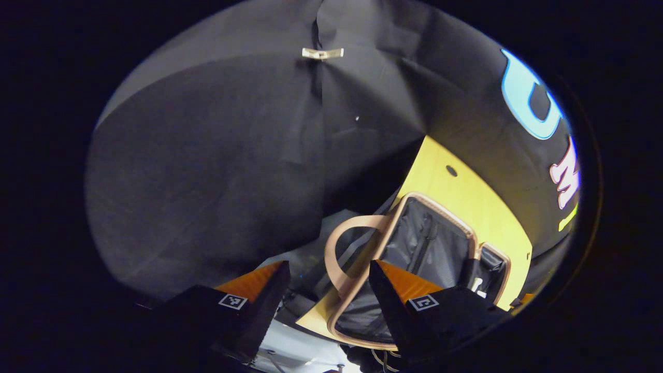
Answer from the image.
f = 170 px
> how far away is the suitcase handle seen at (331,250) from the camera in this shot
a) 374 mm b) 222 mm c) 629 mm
b
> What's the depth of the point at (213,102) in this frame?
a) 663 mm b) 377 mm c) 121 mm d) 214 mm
d
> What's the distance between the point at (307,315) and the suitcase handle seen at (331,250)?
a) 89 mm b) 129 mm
b
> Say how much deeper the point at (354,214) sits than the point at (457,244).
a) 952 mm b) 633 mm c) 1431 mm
a
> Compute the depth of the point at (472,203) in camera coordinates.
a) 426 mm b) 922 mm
a
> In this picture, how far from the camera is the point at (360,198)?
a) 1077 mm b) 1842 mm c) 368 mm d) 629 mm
a
